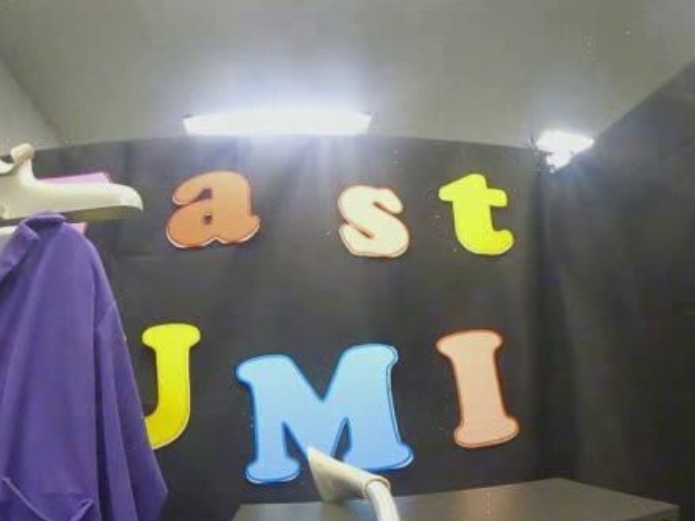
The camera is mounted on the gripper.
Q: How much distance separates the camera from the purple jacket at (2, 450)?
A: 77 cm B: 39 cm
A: B
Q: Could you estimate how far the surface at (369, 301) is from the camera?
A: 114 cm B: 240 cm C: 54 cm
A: A
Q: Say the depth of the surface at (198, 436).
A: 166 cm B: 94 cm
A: B
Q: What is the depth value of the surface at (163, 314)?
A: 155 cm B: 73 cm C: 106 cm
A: C
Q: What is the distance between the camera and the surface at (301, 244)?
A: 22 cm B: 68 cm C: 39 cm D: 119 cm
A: D
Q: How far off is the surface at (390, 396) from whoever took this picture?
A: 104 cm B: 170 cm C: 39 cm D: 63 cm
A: A
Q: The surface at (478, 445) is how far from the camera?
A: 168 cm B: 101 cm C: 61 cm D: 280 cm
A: B
